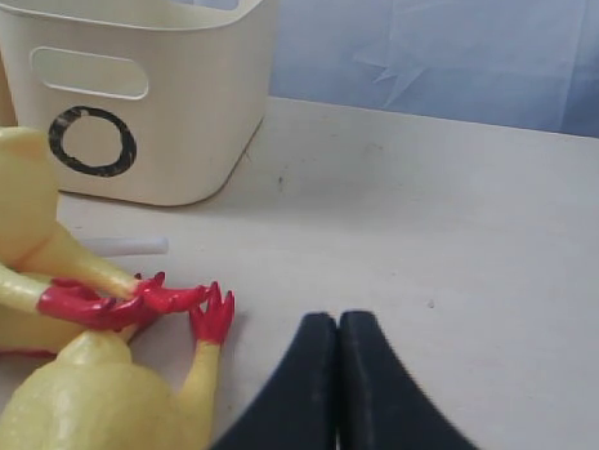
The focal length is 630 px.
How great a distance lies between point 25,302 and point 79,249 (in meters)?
0.07

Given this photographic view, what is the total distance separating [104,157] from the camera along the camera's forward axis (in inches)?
18.69

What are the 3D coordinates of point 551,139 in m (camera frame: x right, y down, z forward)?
(0.270, -0.091, 0.663)

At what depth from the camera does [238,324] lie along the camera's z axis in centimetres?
40.0

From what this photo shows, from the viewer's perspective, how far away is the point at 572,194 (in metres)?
0.57

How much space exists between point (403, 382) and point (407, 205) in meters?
0.45

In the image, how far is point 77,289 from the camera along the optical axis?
33.1cm

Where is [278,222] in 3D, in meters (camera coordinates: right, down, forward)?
(-0.016, -0.002, 0.494)

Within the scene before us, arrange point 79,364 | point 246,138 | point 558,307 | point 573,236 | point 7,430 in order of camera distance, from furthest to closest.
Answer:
point 246,138 > point 573,236 > point 558,307 > point 79,364 > point 7,430

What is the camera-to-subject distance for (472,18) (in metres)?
0.73

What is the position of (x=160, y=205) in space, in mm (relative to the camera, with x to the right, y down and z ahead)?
(-108, -15, 501)

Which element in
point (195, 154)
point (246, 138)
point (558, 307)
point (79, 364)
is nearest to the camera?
point (79, 364)

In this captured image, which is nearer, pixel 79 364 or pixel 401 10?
pixel 79 364

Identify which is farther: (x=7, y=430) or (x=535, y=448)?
(x=535, y=448)

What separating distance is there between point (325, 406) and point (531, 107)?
2.541 ft

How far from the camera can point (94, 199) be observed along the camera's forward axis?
50.2cm

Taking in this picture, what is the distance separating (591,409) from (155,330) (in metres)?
0.26

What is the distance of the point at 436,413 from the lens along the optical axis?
83 mm

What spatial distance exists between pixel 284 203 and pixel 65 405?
0.29 m

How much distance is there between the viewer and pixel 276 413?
0.273 feet

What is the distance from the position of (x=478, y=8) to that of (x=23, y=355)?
601 millimetres

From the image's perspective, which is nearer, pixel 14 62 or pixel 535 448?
pixel 535 448

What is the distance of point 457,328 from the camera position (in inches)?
16.11
